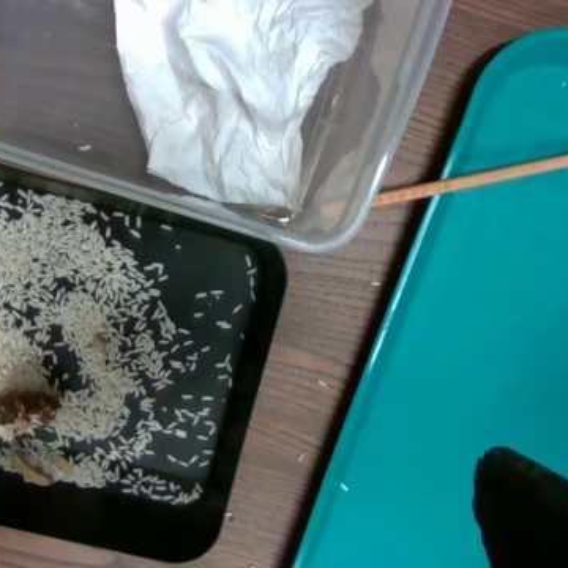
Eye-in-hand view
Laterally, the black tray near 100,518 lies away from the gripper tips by 8 cm left.
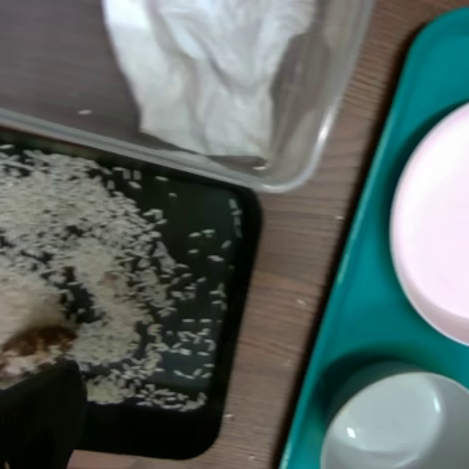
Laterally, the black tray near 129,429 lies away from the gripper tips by 12 cm left.
